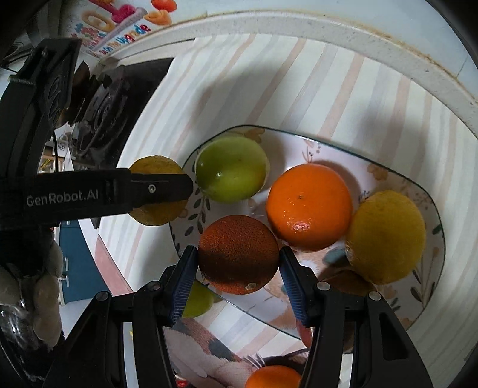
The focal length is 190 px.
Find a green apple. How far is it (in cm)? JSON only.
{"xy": [233, 164], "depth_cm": 13.1}
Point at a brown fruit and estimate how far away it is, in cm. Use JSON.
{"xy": [238, 249], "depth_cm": 10.0}
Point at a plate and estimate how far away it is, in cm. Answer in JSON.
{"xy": [354, 167], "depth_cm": 12.3}
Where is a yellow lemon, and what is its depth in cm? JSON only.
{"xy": [385, 236], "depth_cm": 7.7}
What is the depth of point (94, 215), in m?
0.058
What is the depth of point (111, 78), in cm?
32.4
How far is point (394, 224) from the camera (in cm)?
7.5
